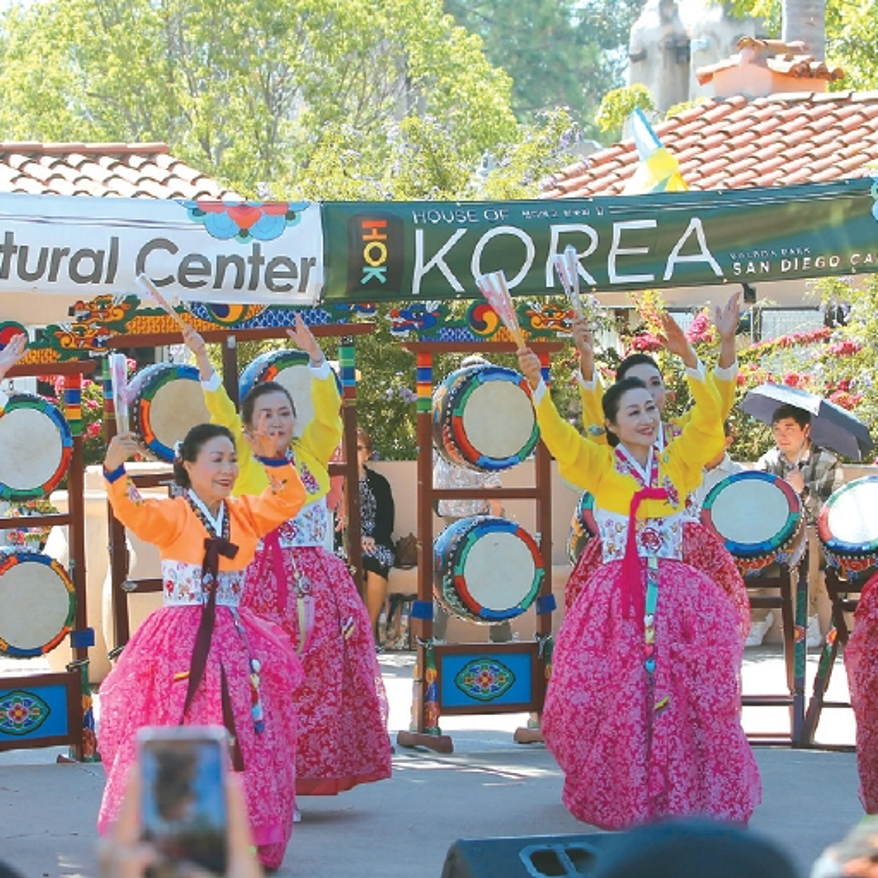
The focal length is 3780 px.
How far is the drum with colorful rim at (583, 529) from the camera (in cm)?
1525.4
